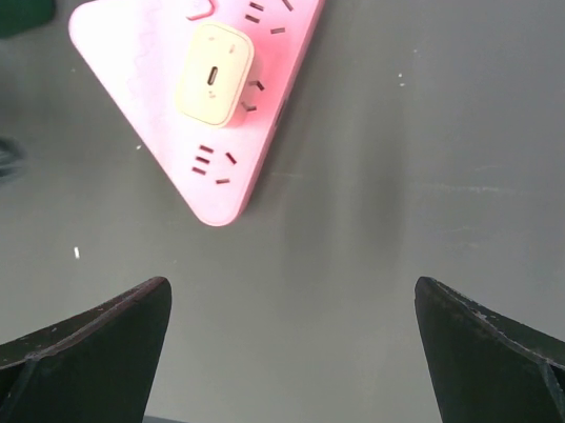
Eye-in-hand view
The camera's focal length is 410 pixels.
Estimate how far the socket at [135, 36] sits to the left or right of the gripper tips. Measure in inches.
left: 3.2 in
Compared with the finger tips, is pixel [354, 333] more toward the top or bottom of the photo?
bottom
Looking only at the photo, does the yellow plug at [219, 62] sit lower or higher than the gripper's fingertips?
higher
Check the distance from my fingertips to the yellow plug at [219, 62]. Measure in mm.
approximately 100 mm
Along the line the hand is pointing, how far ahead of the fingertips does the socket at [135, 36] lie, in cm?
approximately 13.1 cm
